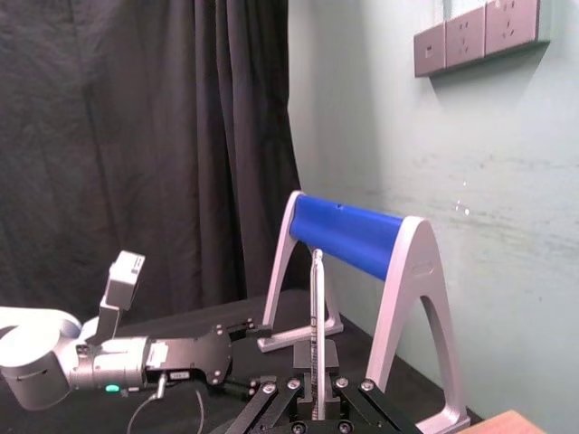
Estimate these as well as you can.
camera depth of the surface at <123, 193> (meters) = 1.21
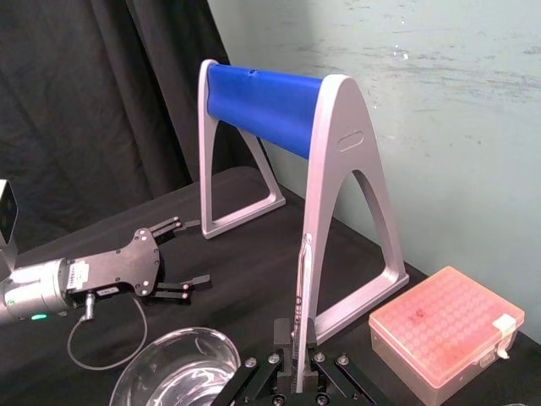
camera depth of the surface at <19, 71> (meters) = 0.97
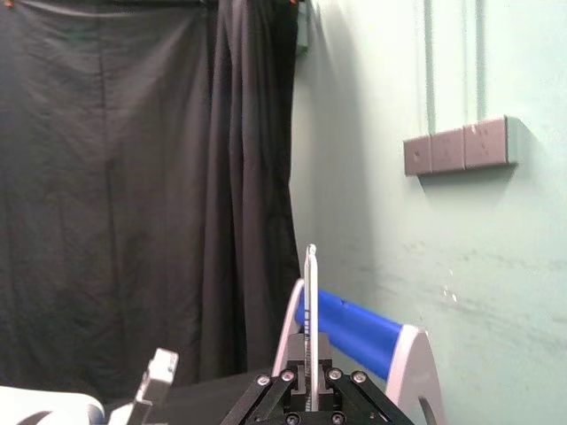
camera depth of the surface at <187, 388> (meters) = 0.79
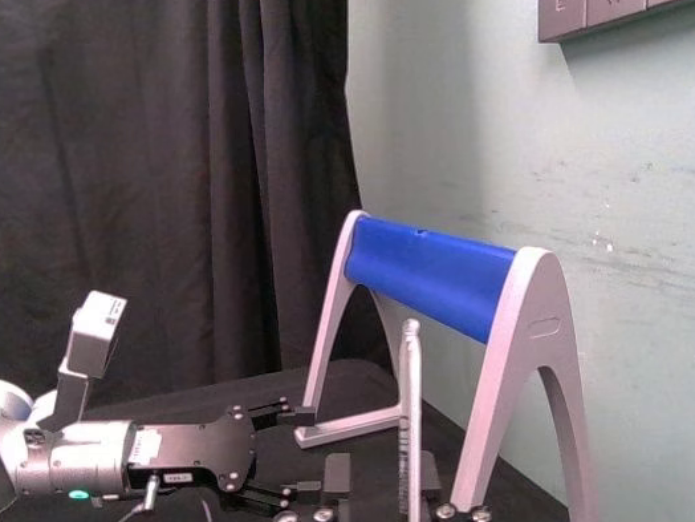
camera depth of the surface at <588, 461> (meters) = 0.40
